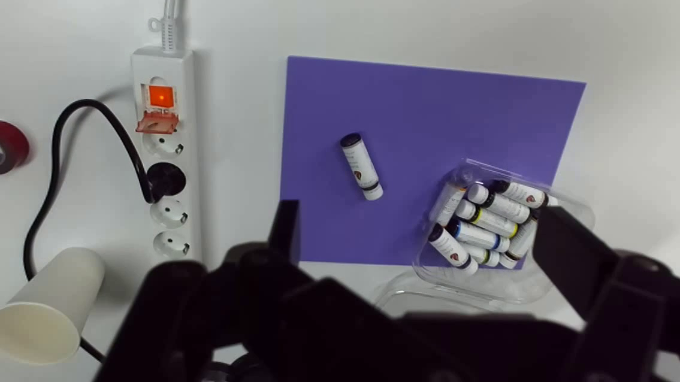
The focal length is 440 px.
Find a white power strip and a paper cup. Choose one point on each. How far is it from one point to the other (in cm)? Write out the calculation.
White power strip: pixel (168, 155), depth: about 45.3 cm
Paper cup: pixel (51, 304), depth: about 47.7 cm
Difference across the image: about 21.1 cm
Depth difference = 47.7 - 45.3 = 2.4 cm
Total distance = sqrt(difference across the image^2 + depth difference^2) = sqrt(21.1^2 + 2.4^2) = 21.2 cm
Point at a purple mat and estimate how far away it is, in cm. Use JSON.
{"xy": [407, 107], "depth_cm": 48.3}
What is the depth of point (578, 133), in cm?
51.9
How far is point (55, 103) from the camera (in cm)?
46.1
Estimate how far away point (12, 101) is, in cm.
45.7
